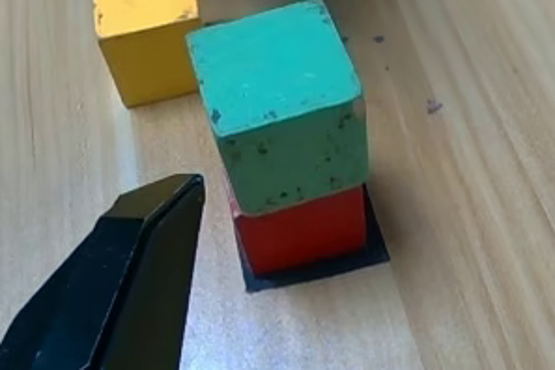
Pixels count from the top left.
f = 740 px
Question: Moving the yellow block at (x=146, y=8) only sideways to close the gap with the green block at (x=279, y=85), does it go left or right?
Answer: right

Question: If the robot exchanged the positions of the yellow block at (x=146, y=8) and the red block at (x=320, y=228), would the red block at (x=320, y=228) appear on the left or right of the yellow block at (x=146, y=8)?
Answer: left

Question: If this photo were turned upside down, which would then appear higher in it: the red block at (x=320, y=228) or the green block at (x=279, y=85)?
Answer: the red block

